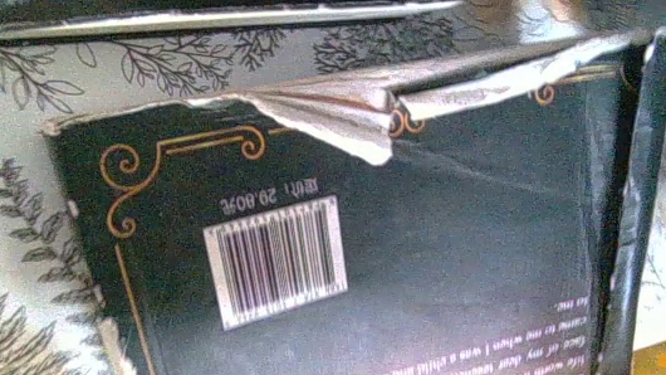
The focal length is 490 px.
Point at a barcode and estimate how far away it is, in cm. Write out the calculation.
Pixel: (275, 259)
Endpoints: (213, 279), (341, 246)
Apparent span = sqrt((341 - 213)**2 + (279 - 246)**2) = 132 px
Real span ~ 2.9 cm
Depth = focal length * real span / apparent span = 490 * 2.9 / 132 = 10.8 cm
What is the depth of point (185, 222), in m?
0.094
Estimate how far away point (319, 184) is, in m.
0.104
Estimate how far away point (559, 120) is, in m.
0.118
